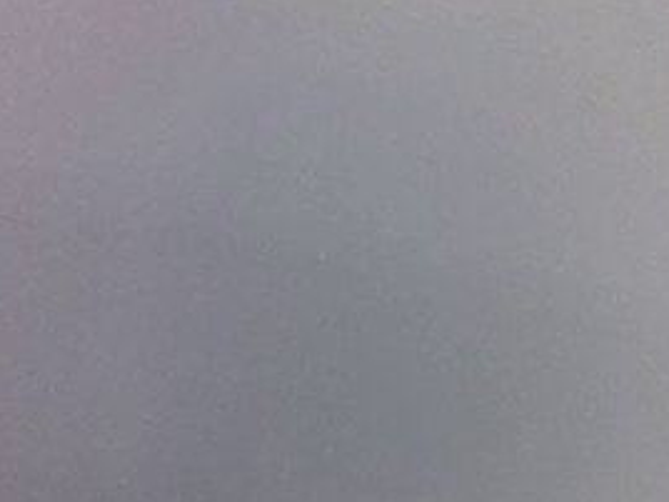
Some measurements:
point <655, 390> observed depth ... 66 centimeters
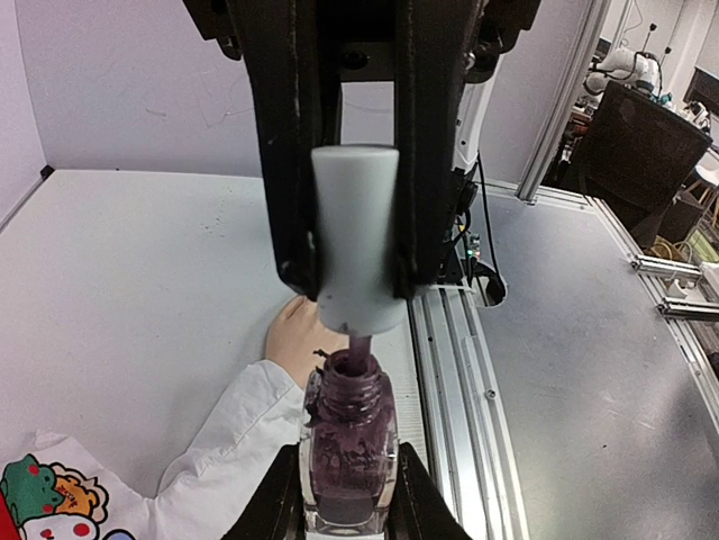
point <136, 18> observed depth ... 49 centimeters
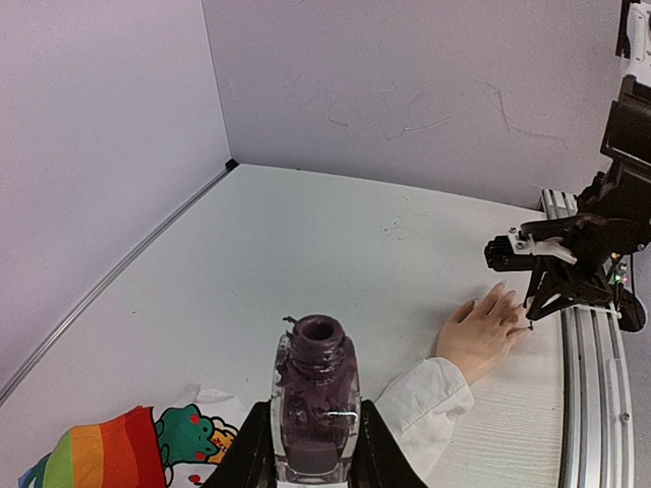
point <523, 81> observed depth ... 50 centimeters
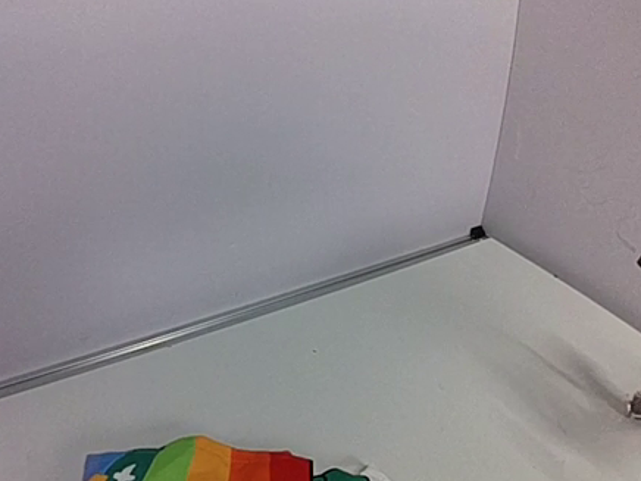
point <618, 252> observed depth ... 73 centimeters
